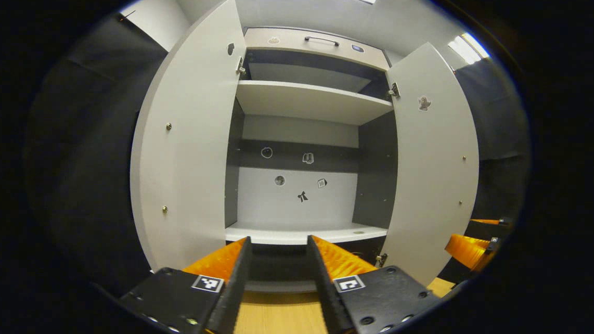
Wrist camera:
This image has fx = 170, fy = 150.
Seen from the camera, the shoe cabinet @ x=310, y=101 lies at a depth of 17.2 in.
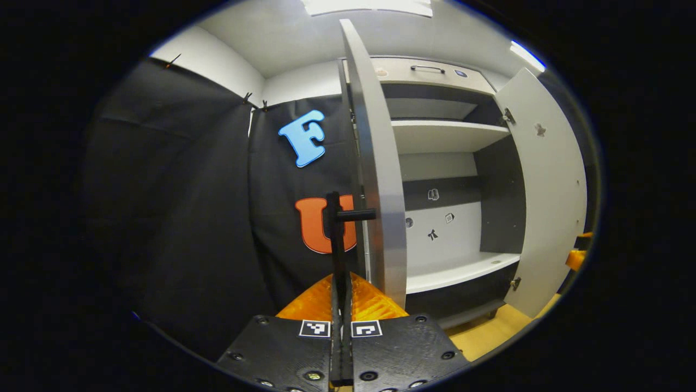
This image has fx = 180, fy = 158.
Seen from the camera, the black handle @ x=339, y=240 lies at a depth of 4.8 in.
